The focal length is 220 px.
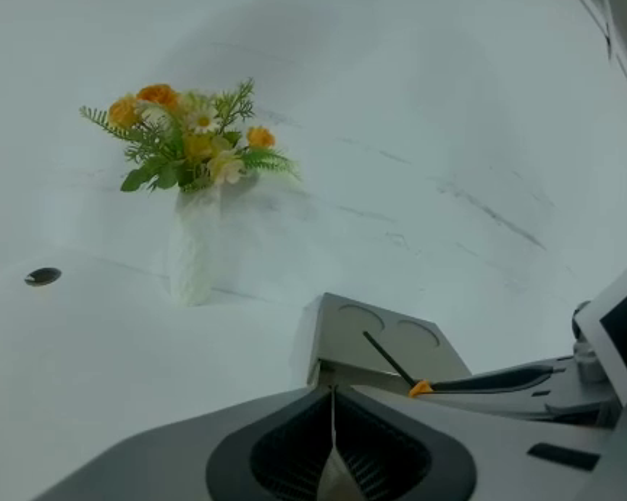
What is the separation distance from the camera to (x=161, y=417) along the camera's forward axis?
0.14 meters

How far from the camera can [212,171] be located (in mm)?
228

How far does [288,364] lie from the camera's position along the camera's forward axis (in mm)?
252

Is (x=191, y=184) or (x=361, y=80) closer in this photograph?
(x=191, y=184)

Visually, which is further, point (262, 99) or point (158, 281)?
point (158, 281)

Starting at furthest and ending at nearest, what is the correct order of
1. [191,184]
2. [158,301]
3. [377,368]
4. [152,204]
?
[152,204], [158,301], [191,184], [377,368]

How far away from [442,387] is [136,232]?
1.566 feet

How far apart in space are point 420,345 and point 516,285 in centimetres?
39.0

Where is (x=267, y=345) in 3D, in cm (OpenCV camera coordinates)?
(-6.5, 12.8, 27.8)

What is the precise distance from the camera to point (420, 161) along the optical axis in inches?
13.51

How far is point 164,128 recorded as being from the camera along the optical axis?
17.5 centimetres

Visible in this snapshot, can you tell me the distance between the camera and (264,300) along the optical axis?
1.270 ft

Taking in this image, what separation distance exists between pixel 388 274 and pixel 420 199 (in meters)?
0.15

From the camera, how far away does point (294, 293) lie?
38.7cm

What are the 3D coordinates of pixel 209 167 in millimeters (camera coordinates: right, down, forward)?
(-113, -92, 226)

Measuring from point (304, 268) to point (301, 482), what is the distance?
0.32 m

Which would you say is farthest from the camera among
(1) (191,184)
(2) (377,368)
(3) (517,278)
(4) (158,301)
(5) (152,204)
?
(3) (517,278)

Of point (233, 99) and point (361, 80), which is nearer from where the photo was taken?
point (233, 99)

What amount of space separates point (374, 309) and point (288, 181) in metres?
0.26

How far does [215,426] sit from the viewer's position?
59 millimetres

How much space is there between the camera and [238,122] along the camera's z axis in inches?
9.94

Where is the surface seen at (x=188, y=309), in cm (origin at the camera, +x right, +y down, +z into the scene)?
(-19.0, 8.4, 30.3)

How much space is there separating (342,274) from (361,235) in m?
0.08
